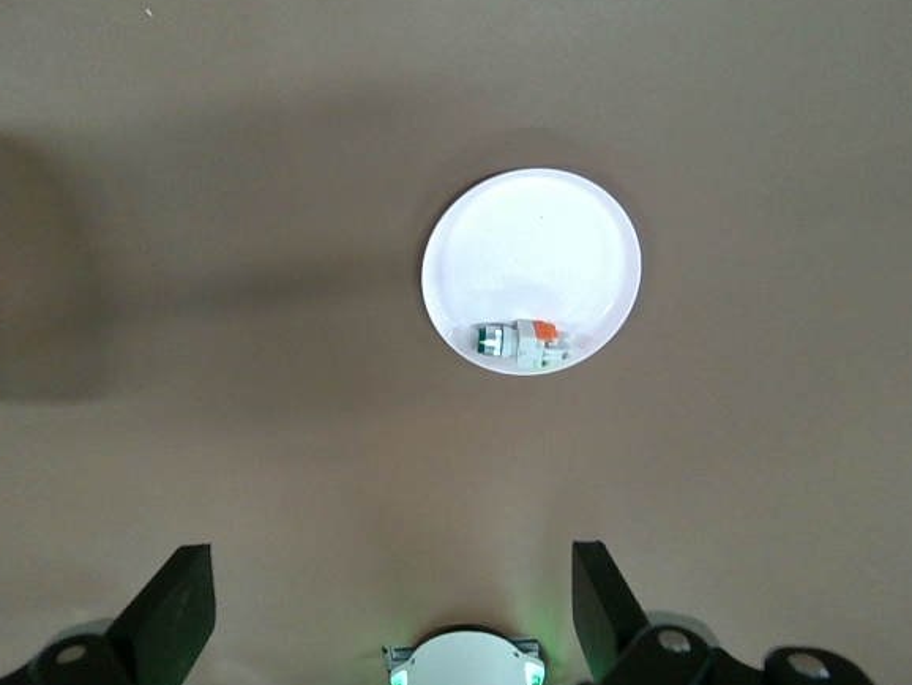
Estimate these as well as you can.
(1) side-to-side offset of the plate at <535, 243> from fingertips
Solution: My estimate is 102 millimetres to the right.
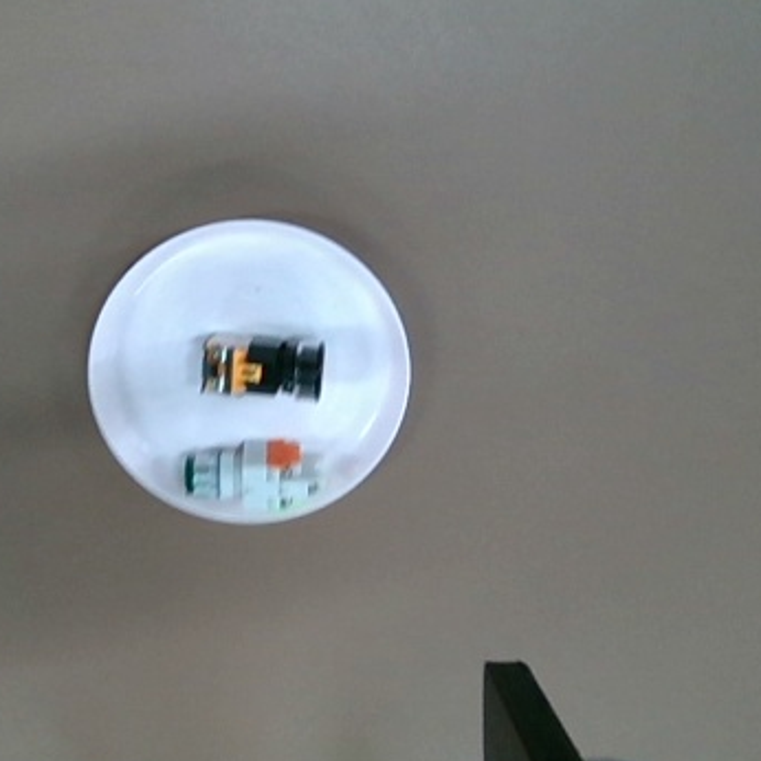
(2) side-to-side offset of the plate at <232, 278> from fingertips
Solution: My estimate is 18 millimetres to the left.
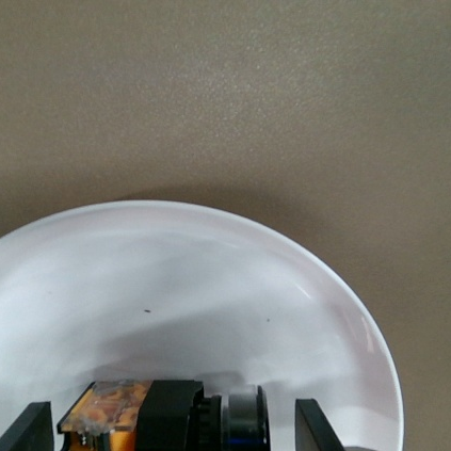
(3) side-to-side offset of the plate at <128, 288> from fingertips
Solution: My estimate is 16 millimetres to the left.
